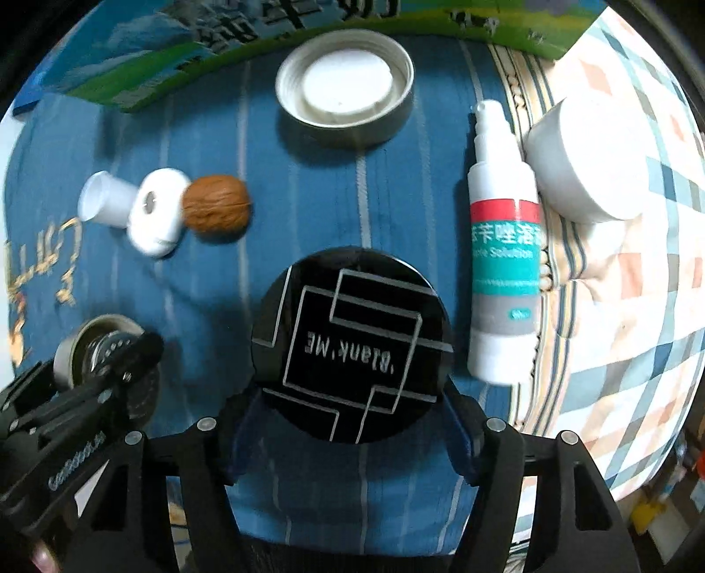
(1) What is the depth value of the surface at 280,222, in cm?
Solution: 12.2 centimetres
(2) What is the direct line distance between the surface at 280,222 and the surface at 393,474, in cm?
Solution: 15.3 centimetres
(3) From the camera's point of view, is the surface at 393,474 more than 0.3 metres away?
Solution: No
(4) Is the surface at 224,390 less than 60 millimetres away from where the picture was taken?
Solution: No
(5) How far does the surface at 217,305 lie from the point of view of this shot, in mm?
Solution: 136 millimetres
